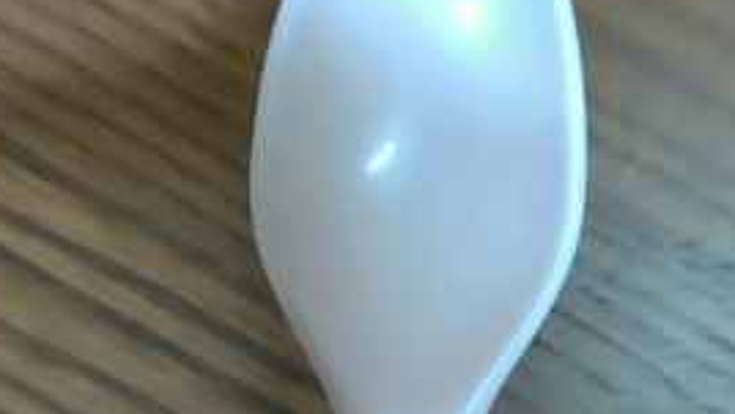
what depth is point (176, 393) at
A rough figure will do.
13 cm
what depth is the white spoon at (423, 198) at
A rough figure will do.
10 cm
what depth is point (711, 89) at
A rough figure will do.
13 cm
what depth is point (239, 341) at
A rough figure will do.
13 cm
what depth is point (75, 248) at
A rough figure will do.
13 cm
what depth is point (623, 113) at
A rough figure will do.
13 cm
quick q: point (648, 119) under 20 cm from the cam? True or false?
true
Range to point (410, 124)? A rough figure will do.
10 cm
